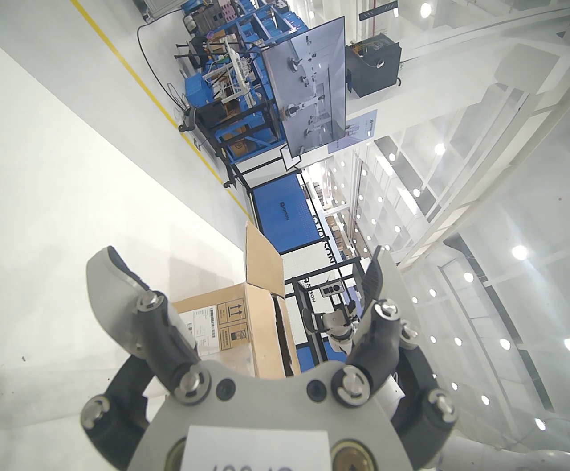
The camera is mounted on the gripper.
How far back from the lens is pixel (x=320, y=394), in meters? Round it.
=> Approximately 0.06 m.
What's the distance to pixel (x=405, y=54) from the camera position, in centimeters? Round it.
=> Approximately 324 cm.
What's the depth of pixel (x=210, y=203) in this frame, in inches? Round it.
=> Approximately 94 in.
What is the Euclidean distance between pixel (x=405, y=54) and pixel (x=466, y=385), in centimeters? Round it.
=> Approximately 688 cm.
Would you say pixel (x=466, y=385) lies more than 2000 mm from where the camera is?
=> Yes.
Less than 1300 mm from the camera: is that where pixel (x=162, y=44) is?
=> No.
